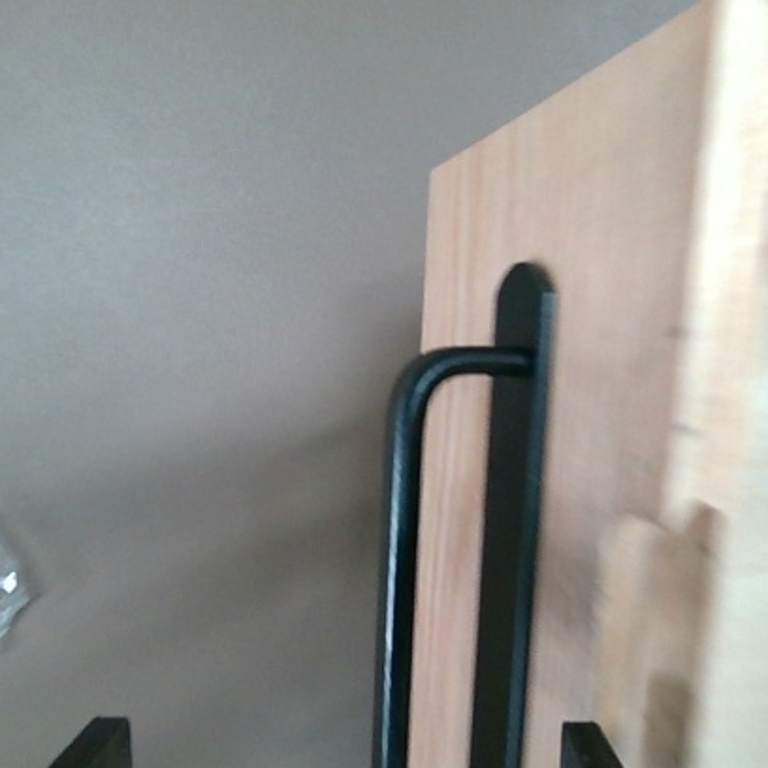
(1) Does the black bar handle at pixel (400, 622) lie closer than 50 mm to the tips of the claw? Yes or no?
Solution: yes
